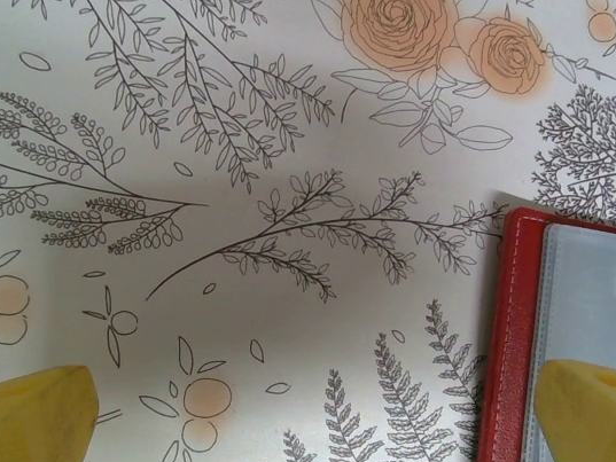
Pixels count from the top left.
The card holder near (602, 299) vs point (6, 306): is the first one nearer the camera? no
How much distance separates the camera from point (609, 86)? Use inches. Estimated at 6.2 in.
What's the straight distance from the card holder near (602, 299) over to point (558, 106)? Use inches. approx 2.6 in
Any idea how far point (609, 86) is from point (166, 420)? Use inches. It comes to 7.2 in.
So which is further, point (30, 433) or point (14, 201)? Point (14, 201) is farther.
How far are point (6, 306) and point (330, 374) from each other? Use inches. Somewhere around 3.5 in.
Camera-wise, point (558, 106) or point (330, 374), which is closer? Point (330, 374) sits closer.
